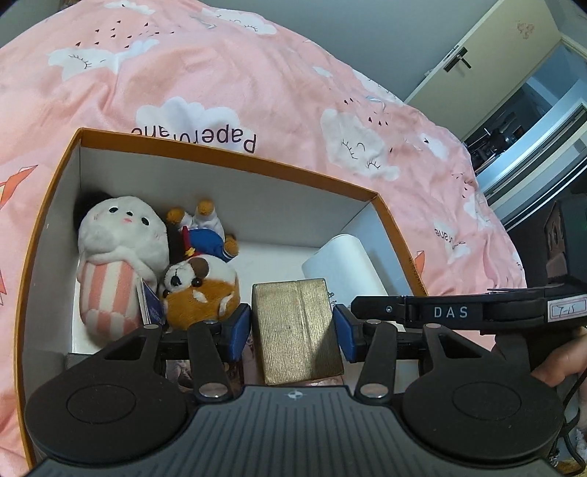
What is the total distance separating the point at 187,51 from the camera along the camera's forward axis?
286mm

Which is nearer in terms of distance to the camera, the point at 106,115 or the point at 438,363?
the point at 438,363

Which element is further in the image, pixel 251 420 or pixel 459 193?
pixel 459 193

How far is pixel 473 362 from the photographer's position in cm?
6.2

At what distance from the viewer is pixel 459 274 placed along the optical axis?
44.1cm

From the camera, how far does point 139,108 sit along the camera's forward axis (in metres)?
0.26

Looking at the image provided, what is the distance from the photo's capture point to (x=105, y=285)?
14.5 cm

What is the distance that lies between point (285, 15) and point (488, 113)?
1.85 meters

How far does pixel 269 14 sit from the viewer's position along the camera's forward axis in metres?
1.24

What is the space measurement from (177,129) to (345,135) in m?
0.32

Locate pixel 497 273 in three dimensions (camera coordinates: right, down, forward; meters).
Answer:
(0.479, 0.065, 0.511)

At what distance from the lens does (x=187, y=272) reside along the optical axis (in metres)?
0.19

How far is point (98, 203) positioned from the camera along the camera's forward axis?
0.17m

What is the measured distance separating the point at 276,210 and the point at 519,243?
207.8cm

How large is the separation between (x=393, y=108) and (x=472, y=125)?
174.9cm

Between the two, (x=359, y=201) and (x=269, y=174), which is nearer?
(x=269, y=174)

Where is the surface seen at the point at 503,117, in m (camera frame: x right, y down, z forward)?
(3.522, -2.147, 3.206)

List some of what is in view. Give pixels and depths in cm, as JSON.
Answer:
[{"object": "small gold box", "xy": [297, 327], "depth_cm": 12.8}, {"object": "orange-rimmed cardboard box", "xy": [235, 154], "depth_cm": 20.2}, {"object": "pink cloud-print duvet", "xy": [257, 81], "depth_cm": 33.0}, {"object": "door", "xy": [488, 55], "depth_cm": 125.5}]
